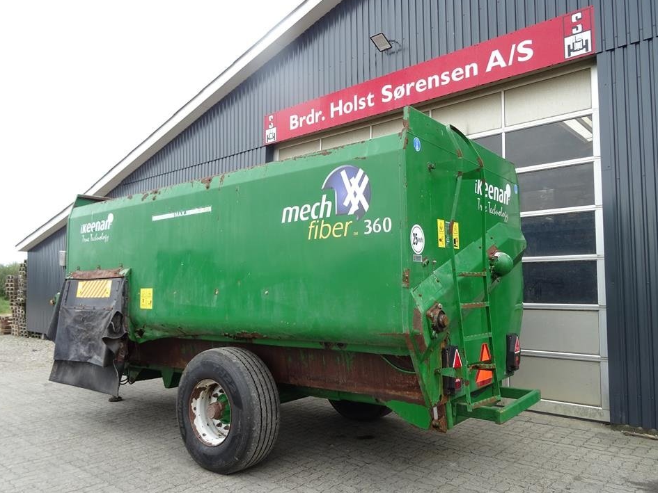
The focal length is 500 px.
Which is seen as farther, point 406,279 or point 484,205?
point 484,205

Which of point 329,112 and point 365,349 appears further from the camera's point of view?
point 329,112

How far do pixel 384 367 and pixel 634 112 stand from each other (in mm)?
4607

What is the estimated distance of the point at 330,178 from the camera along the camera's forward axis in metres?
4.18

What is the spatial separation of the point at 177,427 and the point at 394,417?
272 cm

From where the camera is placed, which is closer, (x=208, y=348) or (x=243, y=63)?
(x=208, y=348)

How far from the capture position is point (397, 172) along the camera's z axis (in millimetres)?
3751

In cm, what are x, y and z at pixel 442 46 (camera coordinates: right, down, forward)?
(178, -313, 793)

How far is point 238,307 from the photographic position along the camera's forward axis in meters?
4.70

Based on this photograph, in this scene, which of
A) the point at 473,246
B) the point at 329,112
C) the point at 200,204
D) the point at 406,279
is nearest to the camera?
the point at 406,279

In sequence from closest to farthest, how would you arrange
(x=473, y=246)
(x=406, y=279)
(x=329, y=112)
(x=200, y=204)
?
(x=406, y=279) → (x=473, y=246) → (x=200, y=204) → (x=329, y=112)

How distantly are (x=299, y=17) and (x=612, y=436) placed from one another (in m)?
8.67

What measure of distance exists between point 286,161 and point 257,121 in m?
6.65

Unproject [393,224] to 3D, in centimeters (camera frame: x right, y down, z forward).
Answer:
(48, -16, 371)

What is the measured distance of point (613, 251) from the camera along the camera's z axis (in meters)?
6.17

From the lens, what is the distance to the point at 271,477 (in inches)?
177

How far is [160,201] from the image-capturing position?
5.67 m

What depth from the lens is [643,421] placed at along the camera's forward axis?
586 centimetres

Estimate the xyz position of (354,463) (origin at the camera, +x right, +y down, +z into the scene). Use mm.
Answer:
(247, 2091, 4833)

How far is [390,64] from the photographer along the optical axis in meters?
8.63

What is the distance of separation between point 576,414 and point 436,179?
428 centimetres

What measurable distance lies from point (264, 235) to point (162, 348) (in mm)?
2434

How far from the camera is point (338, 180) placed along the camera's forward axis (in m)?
4.12
